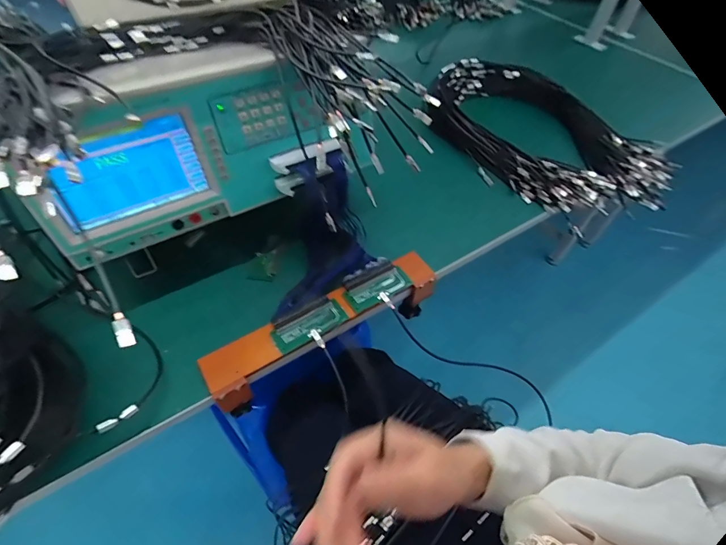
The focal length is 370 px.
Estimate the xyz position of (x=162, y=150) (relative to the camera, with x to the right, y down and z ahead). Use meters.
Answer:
(-0.227, -0.138, 0.418)

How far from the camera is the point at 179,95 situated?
0.397m

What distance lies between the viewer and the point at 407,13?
3.853ft

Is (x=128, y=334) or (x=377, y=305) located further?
(x=377, y=305)

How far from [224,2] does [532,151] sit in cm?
72.6

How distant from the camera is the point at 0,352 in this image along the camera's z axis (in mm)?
331

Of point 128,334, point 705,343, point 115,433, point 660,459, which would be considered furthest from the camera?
point 705,343

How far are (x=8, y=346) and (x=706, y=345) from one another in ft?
6.867

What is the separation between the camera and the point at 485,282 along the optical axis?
44.83 inches

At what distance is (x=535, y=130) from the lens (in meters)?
0.814

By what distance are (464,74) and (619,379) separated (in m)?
1.455

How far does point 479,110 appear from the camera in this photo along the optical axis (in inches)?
35.66

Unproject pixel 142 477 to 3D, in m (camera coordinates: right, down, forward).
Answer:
(-0.526, 0.488, 0.881)

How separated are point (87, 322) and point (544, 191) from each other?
2.426 ft

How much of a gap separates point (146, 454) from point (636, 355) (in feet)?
5.956

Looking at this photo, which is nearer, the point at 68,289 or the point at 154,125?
the point at 154,125

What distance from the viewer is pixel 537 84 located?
85.9cm

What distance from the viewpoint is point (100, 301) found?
494 mm

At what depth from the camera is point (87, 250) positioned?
42.1 cm

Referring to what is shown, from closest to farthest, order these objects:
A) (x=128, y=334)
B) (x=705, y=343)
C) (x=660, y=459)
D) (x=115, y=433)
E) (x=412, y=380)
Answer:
(x=128, y=334)
(x=660, y=459)
(x=115, y=433)
(x=412, y=380)
(x=705, y=343)

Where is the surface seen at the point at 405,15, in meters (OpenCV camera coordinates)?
(0.133, -0.818, 1.174)

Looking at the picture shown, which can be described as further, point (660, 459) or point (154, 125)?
point (154, 125)

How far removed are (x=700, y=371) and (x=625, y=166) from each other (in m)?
1.366
